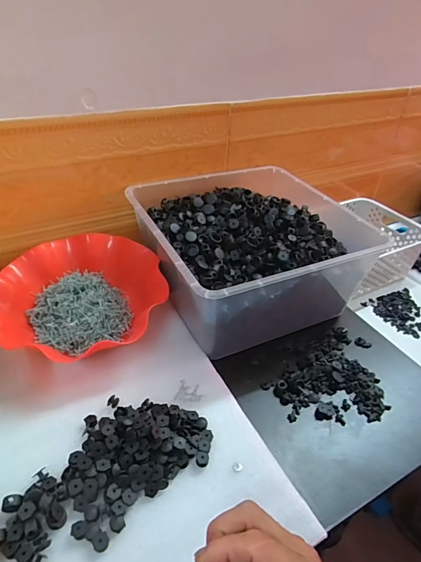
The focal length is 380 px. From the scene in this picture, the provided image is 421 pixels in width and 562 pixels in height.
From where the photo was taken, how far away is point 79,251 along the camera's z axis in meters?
0.585

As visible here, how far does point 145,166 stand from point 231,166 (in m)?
0.168

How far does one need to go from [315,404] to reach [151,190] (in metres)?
0.408

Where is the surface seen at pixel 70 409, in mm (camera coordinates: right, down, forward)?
(-160, 147, 433)

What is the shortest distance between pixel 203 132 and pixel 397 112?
514mm

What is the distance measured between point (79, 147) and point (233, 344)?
35.4 cm

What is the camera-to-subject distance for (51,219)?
58.4 centimetres

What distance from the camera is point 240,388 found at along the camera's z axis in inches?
18.80

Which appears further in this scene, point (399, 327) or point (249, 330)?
point (399, 327)

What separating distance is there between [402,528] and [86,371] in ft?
3.520

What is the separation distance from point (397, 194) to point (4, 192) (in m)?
0.927

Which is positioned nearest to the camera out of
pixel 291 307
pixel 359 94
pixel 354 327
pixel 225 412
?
pixel 225 412

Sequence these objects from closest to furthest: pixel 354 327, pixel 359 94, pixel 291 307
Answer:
1. pixel 291 307
2. pixel 354 327
3. pixel 359 94

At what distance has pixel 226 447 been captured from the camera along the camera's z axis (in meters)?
0.409

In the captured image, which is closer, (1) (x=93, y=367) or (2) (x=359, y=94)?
(1) (x=93, y=367)

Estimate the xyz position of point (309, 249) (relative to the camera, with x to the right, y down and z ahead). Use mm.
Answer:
(132, -42, 505)

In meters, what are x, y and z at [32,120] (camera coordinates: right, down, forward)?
(-0.233, -0.210, 0.494)

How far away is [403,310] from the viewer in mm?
791

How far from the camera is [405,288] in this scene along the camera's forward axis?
2.801ft

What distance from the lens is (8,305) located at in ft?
1.716

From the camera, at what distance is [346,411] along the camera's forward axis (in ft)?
1.524

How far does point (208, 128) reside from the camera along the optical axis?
2.056 feet

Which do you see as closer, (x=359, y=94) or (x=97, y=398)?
(x=97, y=398)
